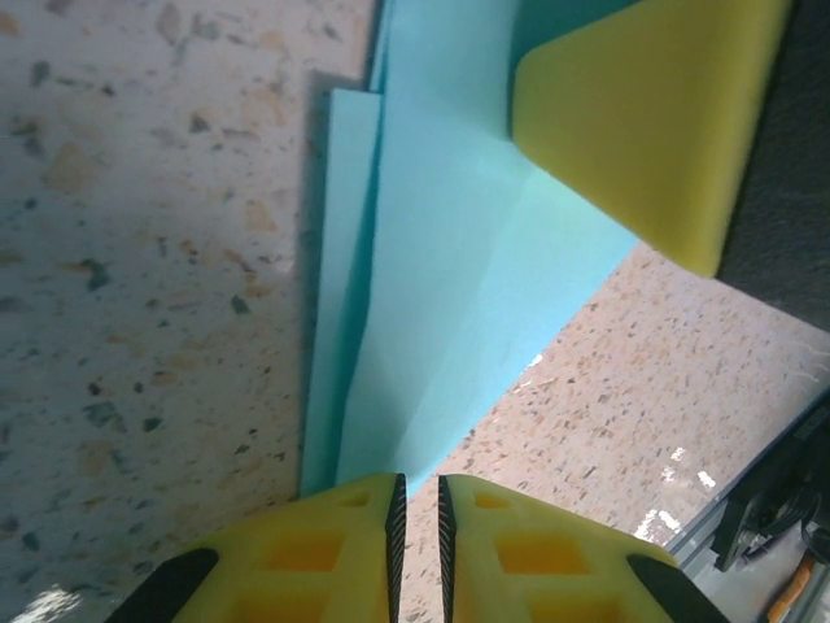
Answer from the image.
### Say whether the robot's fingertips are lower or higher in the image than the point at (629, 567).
higher

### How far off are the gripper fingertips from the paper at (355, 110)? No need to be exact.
3 in

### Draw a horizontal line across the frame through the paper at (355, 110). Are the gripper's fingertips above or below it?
below

